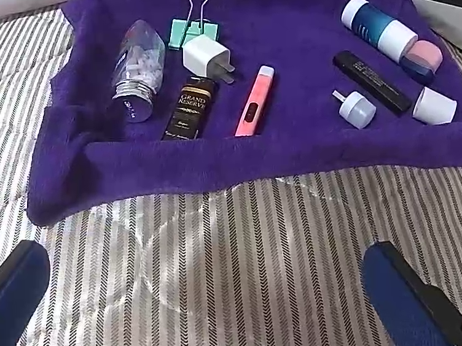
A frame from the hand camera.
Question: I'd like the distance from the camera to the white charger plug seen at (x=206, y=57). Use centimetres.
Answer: About 28.7 centimetres

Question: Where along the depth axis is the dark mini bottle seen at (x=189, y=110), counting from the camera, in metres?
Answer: About 0.273 metres

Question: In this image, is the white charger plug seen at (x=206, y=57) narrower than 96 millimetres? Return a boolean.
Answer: True

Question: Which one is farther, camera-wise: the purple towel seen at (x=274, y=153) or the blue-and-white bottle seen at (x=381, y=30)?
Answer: The blue-and-white bottle

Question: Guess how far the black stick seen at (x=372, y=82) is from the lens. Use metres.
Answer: About 0.297 metres

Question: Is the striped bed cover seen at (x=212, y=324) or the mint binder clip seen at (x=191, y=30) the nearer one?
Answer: The striped bed cover

